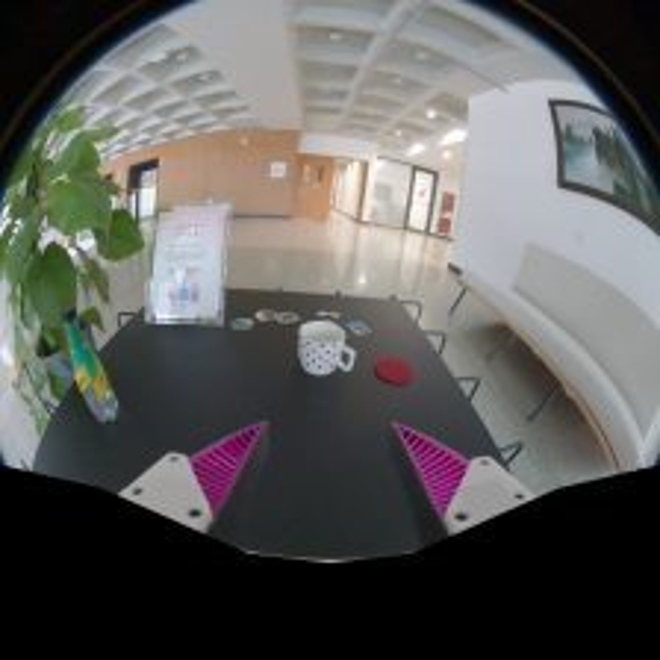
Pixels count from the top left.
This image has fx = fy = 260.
1. Give the depth of the white mug seen at (322, 352) relative to the camera.
49.0 centimetres
2. Pick the nearer of the dark table seen at (296, 443) and the spot at pixel (525, 384).
the dark table seen at (296, 443)
3. camera to the spot at pixel (440, 278) distance pls
310.5 centimetres
4. Could you estimate how far the spot at pixel (287, 204) is from the camera?
688.4 centimetres
5. If you measured from the camera, would the spot at pixel (278, 534) or the spot at pixel (540, 411) be closer?
the spot at pixel (278, 534)
6. What is the distance between the camera and the spot at pixel (278, 313)?
74.4 centimetres
